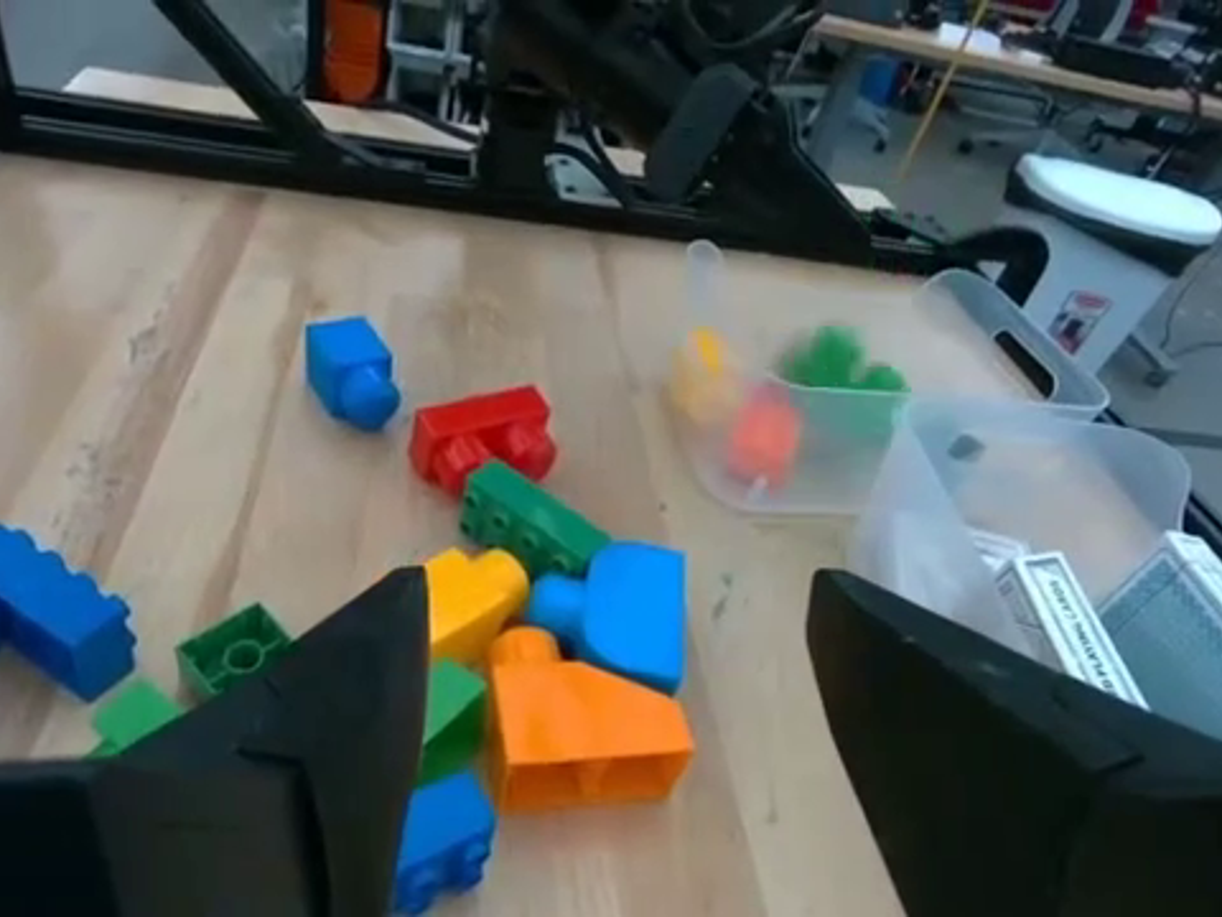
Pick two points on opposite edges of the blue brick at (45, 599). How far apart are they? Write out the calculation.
Actual span ≈ 3.0 cm
Opposite edges: (13, 643), (68, 569)
Span in the image = √((68 - 13)² + (643 - 569)²) = 92 px
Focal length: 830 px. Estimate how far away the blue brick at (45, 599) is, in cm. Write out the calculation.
Depth = focal length × actual span / span in the image = 830 × 3.0 / 92 = 27.1 cm
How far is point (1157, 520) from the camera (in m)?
0.368
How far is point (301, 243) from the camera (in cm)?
53.0
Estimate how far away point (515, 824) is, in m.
0.271
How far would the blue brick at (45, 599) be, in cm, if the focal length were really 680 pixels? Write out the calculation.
Depth = focal length × actual span / span in the image = 680 × 3.0 / 92 = 22.2 cm
